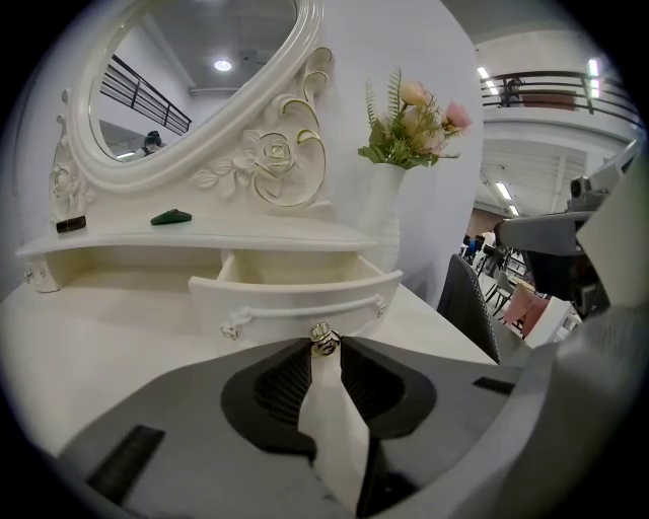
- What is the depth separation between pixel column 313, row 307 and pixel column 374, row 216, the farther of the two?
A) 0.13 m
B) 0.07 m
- A
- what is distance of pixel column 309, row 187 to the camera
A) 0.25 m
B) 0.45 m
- A
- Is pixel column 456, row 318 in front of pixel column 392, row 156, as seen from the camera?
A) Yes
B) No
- B
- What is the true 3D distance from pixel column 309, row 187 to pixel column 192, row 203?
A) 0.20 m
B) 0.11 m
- A
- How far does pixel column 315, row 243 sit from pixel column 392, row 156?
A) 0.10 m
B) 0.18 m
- B
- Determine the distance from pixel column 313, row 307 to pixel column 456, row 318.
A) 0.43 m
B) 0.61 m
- A
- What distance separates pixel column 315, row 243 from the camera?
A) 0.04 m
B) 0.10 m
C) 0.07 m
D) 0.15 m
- D
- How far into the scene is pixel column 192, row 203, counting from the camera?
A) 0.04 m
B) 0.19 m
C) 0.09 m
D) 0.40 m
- B
